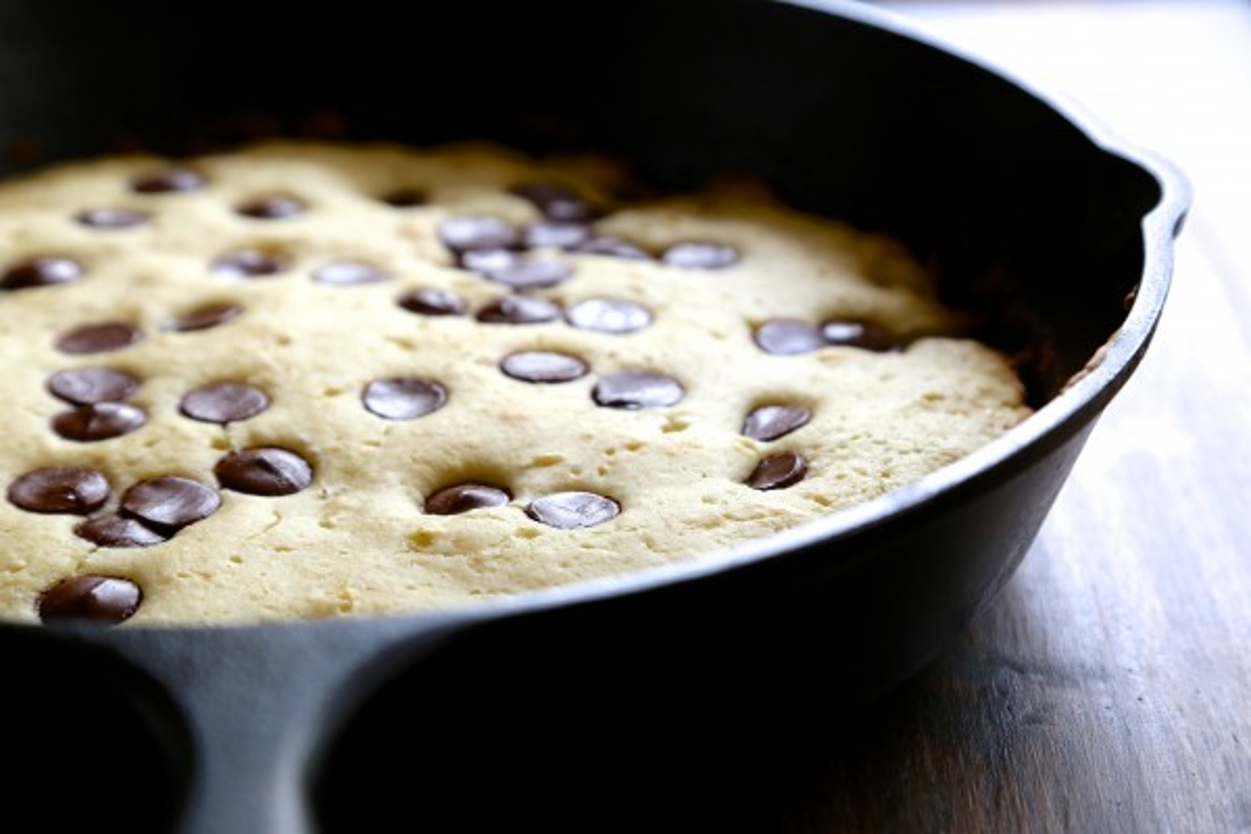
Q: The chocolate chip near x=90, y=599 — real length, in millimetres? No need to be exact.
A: 13 mm
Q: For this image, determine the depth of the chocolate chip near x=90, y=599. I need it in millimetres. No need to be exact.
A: 305 mm
